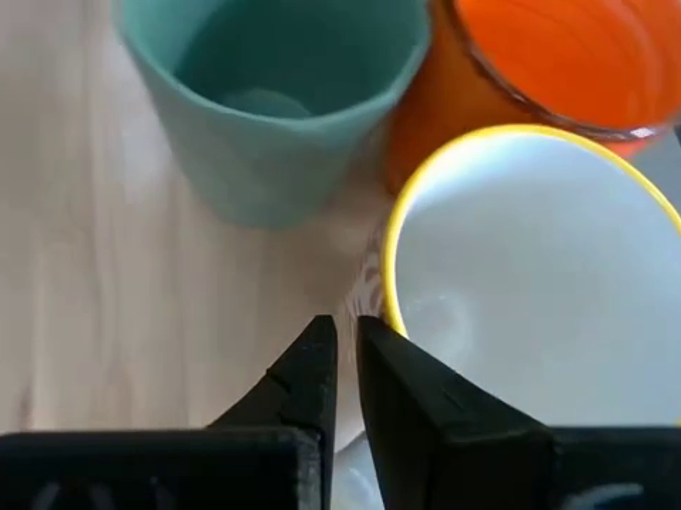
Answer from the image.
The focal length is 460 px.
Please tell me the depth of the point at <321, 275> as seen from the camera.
Depth: 21.1cm.

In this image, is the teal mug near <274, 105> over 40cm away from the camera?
No

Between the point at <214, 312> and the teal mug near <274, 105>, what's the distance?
It comes to 10.6cm.

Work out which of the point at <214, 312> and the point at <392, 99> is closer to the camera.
Closer: the point at <392, 99>

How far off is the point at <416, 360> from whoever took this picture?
Estimated at 8.2cm.

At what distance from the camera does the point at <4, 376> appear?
Estimated at 20.7cm.

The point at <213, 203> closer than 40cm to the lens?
Yes

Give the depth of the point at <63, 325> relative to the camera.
Depth: 22.0cm.

